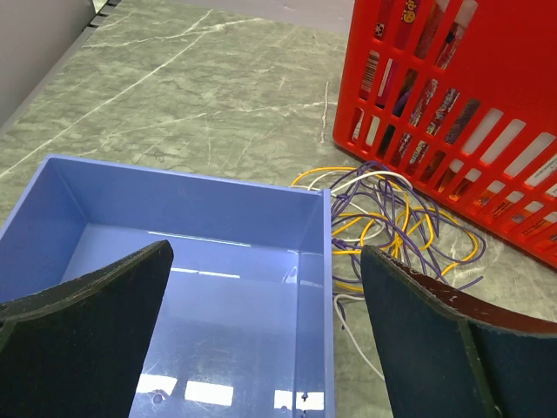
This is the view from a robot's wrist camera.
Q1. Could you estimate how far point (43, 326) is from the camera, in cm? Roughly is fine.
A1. around 7 cm

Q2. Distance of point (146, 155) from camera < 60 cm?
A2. yep

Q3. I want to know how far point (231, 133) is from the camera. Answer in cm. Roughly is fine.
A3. around 33 cm

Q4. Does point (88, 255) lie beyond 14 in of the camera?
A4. nope

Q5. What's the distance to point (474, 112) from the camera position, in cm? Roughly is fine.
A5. around 23 cm

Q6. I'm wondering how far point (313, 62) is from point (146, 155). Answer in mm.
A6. around 239 mm

